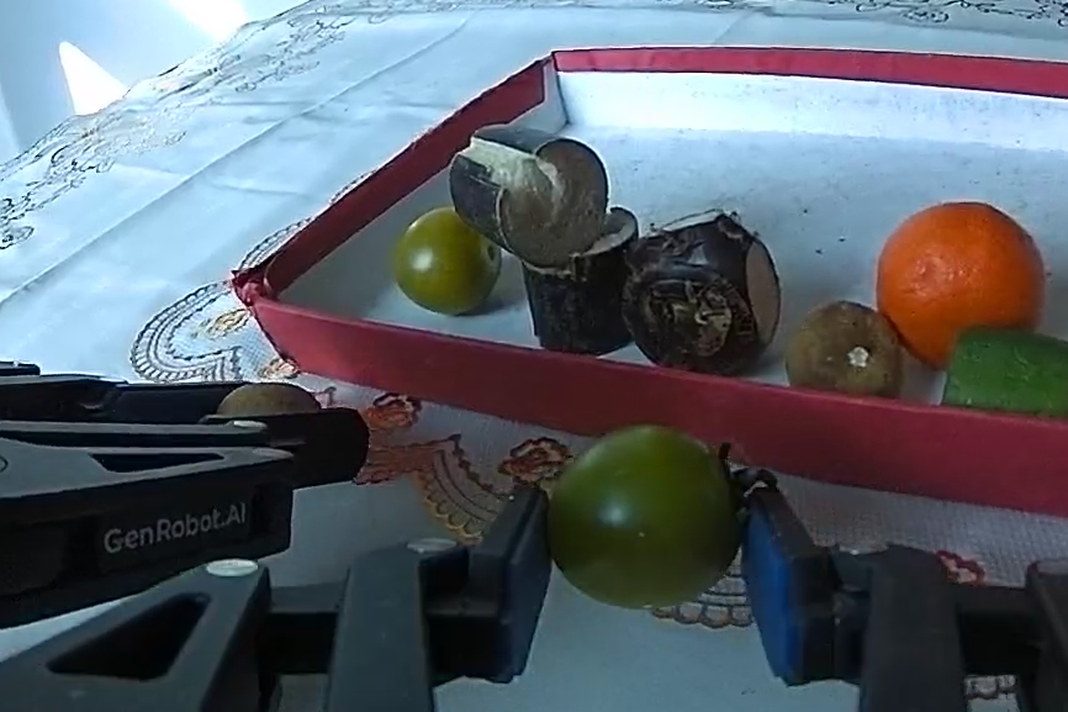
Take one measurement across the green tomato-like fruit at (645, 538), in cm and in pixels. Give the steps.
Actual span ≈ 2.8 cm
Edge pixels: (636, 428), (651, 610)
Apparent span = √((651 − 636)² + (610 − 428)²) = 183 px
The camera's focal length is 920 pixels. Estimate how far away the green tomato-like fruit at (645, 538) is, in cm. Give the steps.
Depth = focal length × actual span ÷ apparent span = 920 × 2.8 ÷ 183 = 14.1 cm
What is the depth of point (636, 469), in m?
0.135
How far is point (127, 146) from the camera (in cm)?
52.5
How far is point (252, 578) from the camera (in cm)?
8.2
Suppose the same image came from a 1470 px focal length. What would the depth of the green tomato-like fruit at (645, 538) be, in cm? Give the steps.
Depth = focal length × actual span ÷ apparent span = 1470 × 2.8 ÷ 183 = 22.5 cm
